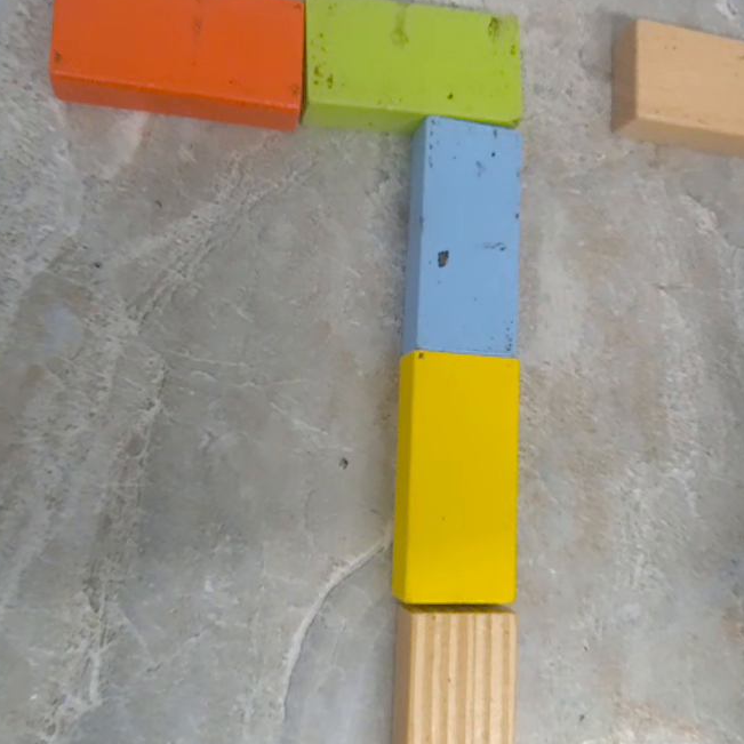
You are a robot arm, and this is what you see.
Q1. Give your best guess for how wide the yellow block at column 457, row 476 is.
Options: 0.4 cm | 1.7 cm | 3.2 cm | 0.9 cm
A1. 3.2 cm

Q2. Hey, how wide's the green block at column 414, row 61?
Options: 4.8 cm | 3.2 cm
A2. 3.2 cm

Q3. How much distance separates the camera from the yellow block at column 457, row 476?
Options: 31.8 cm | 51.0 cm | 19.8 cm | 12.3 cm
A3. 19.8 cm

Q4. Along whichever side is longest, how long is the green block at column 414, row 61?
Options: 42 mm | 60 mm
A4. 60 mm

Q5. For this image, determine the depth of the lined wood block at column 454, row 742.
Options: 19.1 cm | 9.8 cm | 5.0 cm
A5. 19.1 cm

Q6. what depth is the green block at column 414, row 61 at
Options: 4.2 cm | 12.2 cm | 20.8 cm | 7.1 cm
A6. 20.8 cm

